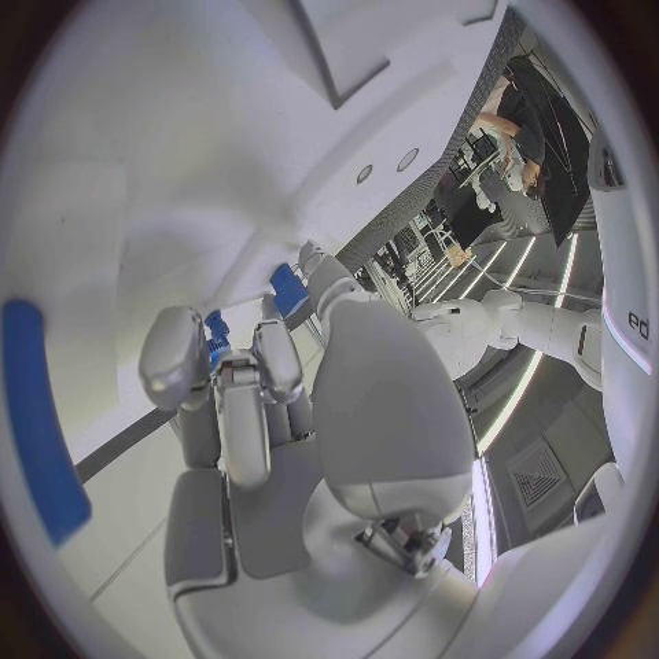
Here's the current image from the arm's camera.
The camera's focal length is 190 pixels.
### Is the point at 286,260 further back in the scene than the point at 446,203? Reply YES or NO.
NO.

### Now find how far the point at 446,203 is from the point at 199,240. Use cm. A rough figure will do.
Approx. 343 centimetres.

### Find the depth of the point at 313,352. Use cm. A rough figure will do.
Approx. 138 centimetres.

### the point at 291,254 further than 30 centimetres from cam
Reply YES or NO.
NO.

